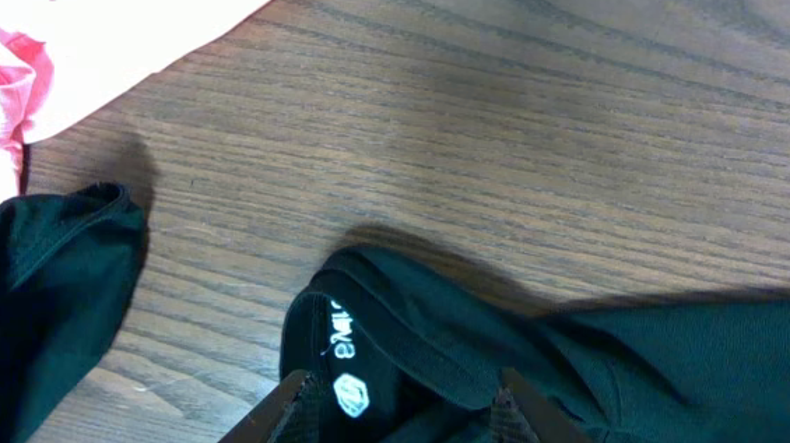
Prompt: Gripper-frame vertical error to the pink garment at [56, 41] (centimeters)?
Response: 5.9 cm up

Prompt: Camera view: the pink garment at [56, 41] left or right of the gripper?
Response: Left

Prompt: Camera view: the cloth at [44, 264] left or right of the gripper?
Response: Left

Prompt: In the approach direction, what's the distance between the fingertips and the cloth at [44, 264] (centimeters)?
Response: Approximately 8.9 cm

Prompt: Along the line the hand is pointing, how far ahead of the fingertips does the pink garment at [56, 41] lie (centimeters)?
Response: Approximately 16.4 cm

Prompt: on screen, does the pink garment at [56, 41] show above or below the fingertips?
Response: Above

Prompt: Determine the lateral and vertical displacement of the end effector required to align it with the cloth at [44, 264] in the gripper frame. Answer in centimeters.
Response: 14.3 cm left; 2.2 cm down

